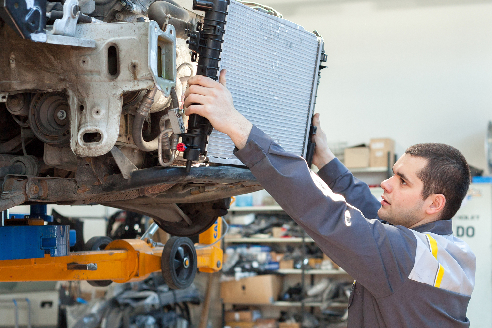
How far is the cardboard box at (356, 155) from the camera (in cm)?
607.0
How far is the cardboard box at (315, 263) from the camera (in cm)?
620.3
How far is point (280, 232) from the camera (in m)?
6.262
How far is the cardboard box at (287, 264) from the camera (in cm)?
626.2
